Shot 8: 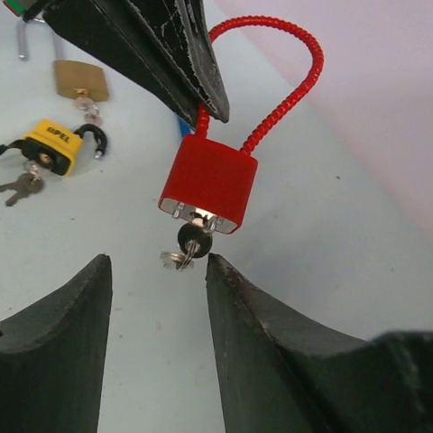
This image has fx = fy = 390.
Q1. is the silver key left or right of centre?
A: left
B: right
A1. A

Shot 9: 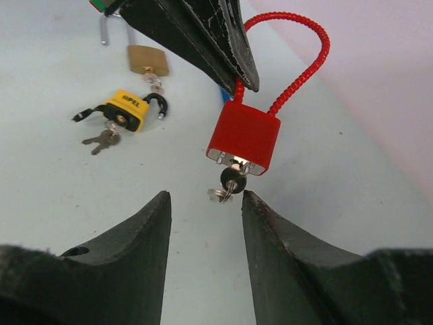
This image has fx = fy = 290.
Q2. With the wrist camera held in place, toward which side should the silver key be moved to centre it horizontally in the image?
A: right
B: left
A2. A

